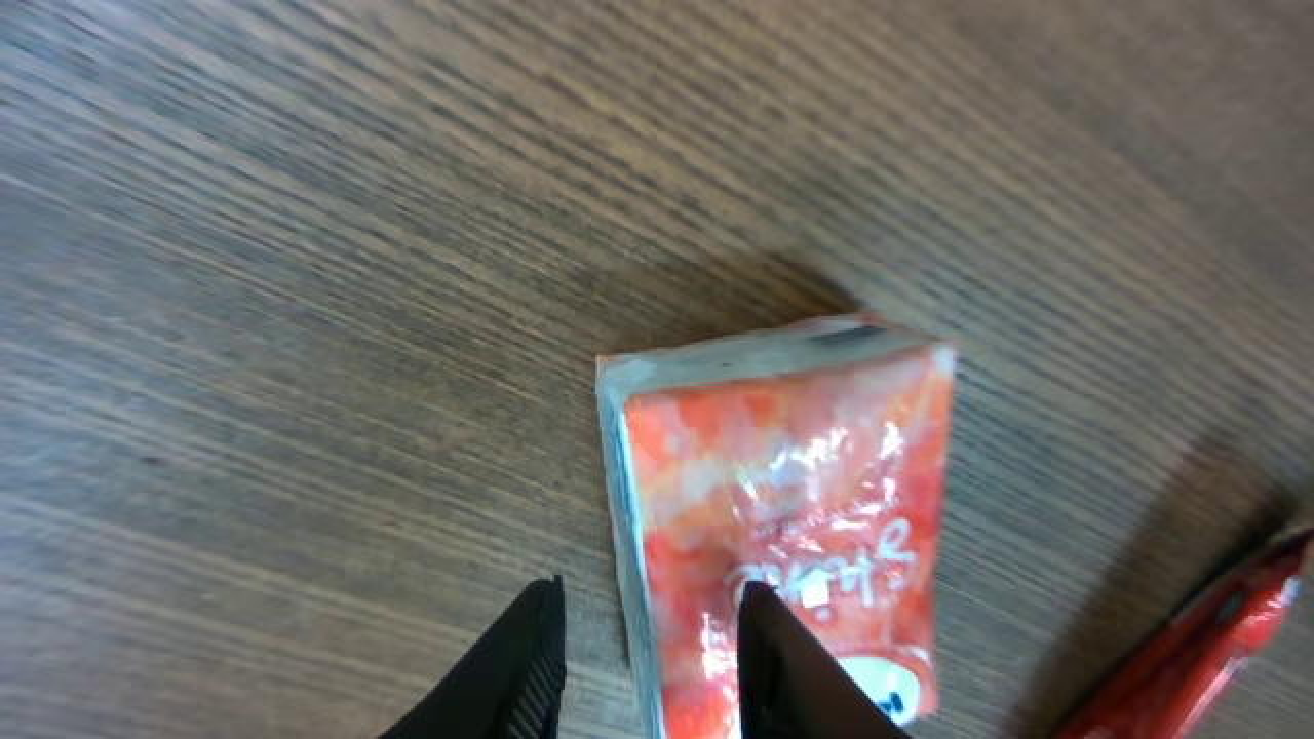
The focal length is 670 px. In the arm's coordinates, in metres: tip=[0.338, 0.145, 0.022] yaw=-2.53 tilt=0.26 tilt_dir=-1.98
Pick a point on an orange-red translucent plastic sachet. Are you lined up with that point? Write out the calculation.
Orange-red translucent plastic sachet: pixel (801, 516)
Spot straight below the gripper: (649, 612)
Gap right in the picture ≈ 0.022 m
Gap up in the picture ≈ 0.013 m
Picture right, in the arm's axes = (cos(yaw), sin(yaw)) = (cos(-2.53), sin(-2.53)) = (-0.819, -0.574)
Picture up, in the arm's axes = (-sin(yaw), cos(yaw)) = (0.574, -0.819)
Move = gap right × picture right + gap up × picture up = 0.022 × (-0.819, -0.574) + 0.013 × (0.574, -0.819) = (-0.011, -0.023) m
New position = tip + move = (0.338, 0.145) + (-0.011, -0.023) = (0.327, 0.122) m
Distance to move = √((-0.011)² + (-0.023)²) = 0.025 m
Lined up (within 0.02 m)? 0.025 ≥ 0.02, so no
